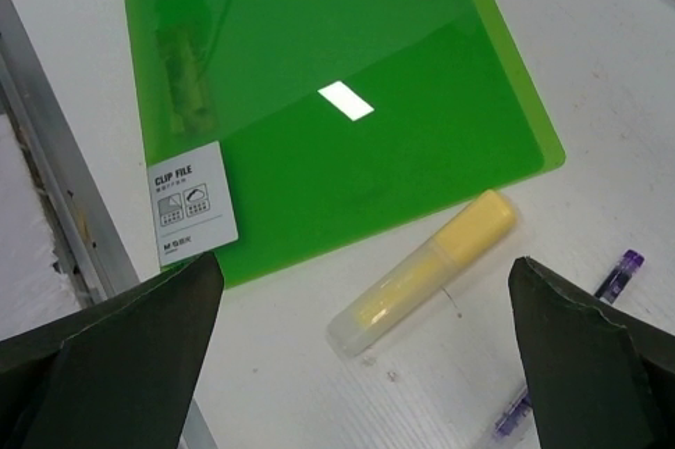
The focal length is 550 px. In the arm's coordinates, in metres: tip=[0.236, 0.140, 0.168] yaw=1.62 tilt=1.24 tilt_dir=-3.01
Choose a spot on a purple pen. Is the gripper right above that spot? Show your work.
Purple pen: pixel (498, 433)
Going straight down, the gripper lands at: (446, 335)
Error right in the picture ≈ 0.024 m
Error up in the picture ≈ -0.047 m
Picture right, in the arm's axes = (cos(yaw), sin(yaw)) = (cos(1.62), sin(1.62)) = (-0.049, 0.999)
Picture up, in the arm's axes = (-sin(yaw), cos(yaw)) = (-0.999, -0.049)
Move = error right * picture right + error up * picture up = 0.024 * (-0.049, 0.999) + (-0.047) * (-0.999, -0.049) = (0.046, 0.026) m
New position = tip + move = (0.236, 0.140) + (0.046, 0.026) = (0.282, 0.166) m
Length of the move = sqrt(0.046^2 + 0.026^2) = 0.053 m
Lined up (within 0.02 m)? 0.053 >= 0.02, so no
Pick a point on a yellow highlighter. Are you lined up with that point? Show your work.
Yellow highlighter: pixel (421, 271)
Going straight down, the gripper lands at: (446, 335)
Error right in the picture ≈ -0.010 m
Error up in the picture ≈ 0.032 m
Picture right, in the arm's axes = (cos(yaw), sin(yaw)) = (cos(1.62), sin(1.62)) = (-0.049, 0.999)
Picture up, in the arm's axes = (-sin(yaw), cos(yaw)) = (-0.999, -0.049)
Move = error right * picture right + error up * picture up = -0.010 * (-0.049, 0.999) + 0.032 * (-0.999, -0.049) = (-0.031, -0.012) m
New position = tip + move = (0.236, 0.140) + (-0.031, -0.012) = (0.205, 0.128) m
Length of the move = sqrt((-0.031)^2 + (-0.012)^2) = 0.033 m
Lined up (within 0.02 m)? 0.033 >= 0.02, so no
